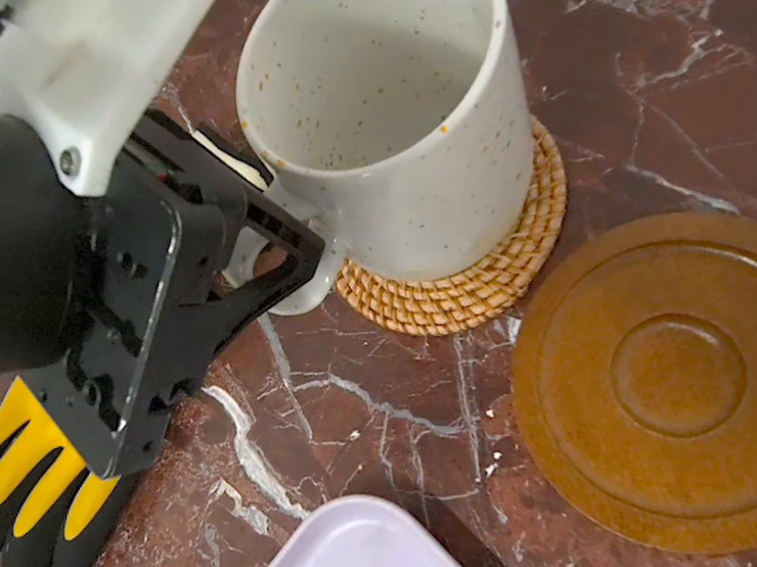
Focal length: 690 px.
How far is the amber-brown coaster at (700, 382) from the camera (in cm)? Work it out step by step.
Physical size ≈ 10.8 cm
Opposite edges: (698, 214), (698, 552)
Apparent size = 552 − 214 = 338 px
Depth = focal length × physical size ÷ apparent size = 690 × 10.8 ÷ 338 = 22.0 cm
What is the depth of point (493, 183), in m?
0.23
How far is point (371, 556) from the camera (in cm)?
27.6
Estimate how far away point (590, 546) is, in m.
0.24
